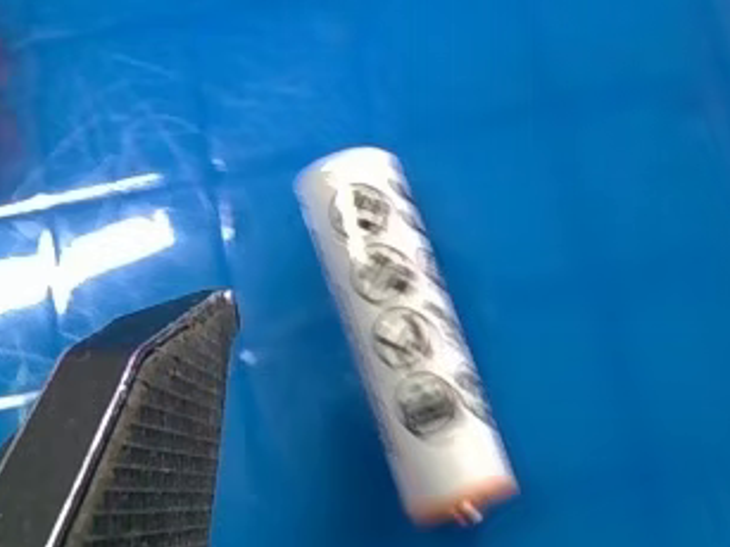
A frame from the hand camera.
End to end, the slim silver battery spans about 2 in.
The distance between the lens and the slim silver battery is 5 in.
